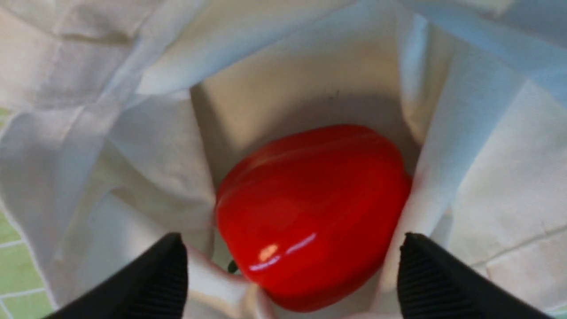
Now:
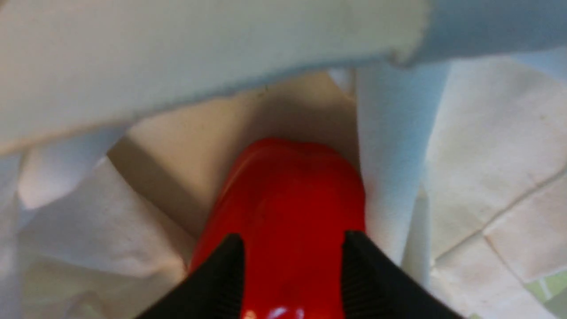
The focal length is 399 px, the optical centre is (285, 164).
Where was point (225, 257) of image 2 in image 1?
on the gripper
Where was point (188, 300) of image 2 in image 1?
on the gripper
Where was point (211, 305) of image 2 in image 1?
on the gripper
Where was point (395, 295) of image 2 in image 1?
on the gripper
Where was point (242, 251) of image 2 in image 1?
on the gripper
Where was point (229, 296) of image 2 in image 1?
on the gripper
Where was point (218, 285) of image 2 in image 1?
on the gripper
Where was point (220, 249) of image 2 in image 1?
on the gripper
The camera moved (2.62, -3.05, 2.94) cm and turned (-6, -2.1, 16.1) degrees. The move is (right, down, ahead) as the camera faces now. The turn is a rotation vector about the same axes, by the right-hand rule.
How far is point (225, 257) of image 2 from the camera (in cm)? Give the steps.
Match in image 1: it moves with the camera, so can't triangulate
Depth ≈ 9.8 cm
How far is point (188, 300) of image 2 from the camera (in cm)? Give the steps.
Match in image 1: it moves with the camera, so can't triangulate
Depth ≈ 8.0 cm
